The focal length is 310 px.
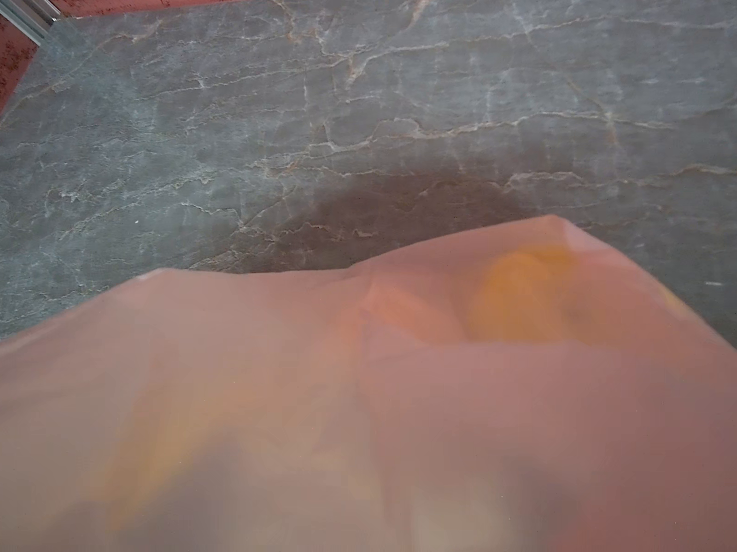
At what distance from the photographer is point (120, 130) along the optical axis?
10.87 inches

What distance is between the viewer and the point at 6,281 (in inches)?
9.82

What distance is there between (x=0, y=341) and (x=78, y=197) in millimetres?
116

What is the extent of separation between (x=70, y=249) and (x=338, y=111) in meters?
0.24

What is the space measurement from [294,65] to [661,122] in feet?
0.84

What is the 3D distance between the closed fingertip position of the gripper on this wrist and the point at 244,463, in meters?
0.07

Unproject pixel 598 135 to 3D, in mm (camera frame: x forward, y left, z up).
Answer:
(183, -135, 77)

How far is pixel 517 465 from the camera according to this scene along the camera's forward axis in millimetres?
86

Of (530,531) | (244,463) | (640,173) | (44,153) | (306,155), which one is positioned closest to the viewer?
(530,531)

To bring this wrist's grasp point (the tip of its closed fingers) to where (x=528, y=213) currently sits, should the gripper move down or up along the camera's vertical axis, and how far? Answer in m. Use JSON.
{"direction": "up", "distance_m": 0.083}

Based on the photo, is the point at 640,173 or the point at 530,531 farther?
the point at 640,173

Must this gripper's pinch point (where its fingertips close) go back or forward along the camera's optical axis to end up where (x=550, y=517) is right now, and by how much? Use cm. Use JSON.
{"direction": "back", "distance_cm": 2.4}

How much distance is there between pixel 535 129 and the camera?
0.19 m

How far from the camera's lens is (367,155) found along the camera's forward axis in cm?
21.4

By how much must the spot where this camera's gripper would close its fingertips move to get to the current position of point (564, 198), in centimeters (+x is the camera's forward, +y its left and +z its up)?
(8.0, -11.1, 9.0)

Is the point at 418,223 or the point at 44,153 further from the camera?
the point at 44,153

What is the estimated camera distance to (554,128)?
190 millimetres

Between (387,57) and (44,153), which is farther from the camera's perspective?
(44,153)

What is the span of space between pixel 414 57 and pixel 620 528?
0.883 feet

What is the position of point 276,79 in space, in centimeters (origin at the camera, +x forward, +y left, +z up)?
(25.4, 7.7, 15.3)

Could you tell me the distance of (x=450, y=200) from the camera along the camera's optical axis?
19.0 centimetres

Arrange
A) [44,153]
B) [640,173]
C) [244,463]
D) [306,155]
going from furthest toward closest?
[44,153], [306,155], [640,173], [244,463]

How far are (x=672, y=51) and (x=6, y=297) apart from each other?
0.50m

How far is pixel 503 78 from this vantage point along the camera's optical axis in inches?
8.22

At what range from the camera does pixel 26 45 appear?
36.9 centimetres

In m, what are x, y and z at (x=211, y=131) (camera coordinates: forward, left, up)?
(0.252, 0.130, 0.112)

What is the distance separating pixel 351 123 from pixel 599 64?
163mm
